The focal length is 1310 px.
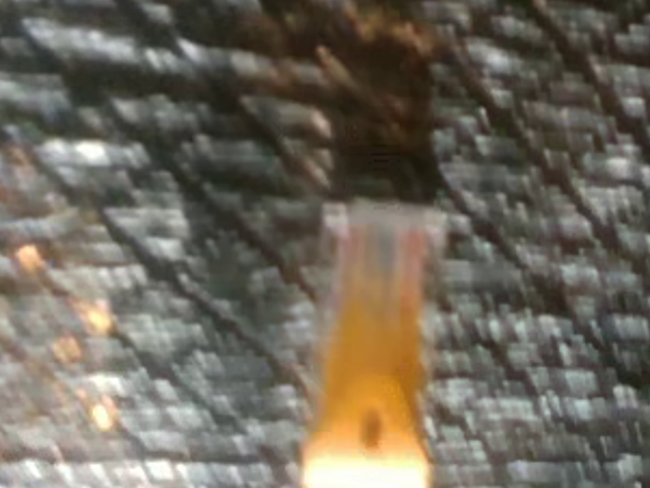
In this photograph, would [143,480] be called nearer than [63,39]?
No

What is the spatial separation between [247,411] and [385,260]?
0.03m

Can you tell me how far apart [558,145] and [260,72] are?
30 mm

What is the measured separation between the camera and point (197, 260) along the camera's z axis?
13.3 cm

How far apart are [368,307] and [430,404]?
0.02 meters

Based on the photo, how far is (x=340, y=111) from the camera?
0.408 ft

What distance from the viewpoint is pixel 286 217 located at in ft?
0.43

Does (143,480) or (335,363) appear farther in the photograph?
(143,480)

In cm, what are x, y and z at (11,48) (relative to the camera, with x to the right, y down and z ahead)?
(-2.7, -1.7, 12.0)

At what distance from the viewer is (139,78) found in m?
0.12

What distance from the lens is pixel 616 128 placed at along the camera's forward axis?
0.13 m

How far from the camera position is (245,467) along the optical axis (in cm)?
14.8

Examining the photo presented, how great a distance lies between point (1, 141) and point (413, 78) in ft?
0.13

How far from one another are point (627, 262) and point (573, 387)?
0.02m

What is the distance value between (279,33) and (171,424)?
4.7 centimetres

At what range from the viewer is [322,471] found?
124mm

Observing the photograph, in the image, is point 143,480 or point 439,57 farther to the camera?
point 143,480

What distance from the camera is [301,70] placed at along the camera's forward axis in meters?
0.12

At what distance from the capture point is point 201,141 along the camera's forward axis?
0.12 m

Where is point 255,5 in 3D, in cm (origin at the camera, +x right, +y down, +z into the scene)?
(-0.6, -2.1, 11.8)

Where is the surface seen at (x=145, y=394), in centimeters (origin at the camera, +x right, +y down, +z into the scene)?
(-1.9, 1.6, 14.2)
